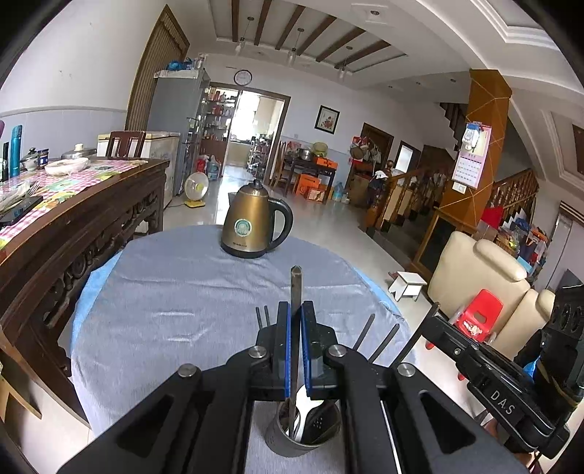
**Question:** What depth would a depth sensor at the camera report for point 371,247? Roughly is fine.
**Answer:** 2.90 m

**Question:** depth check: point 249,358 vs point 365,69, which is farther
**Answer:** Point 365,69

**Question:** Distance of point 245,224 from camera < 0.3 m? (Y/N)
**Answer:** N

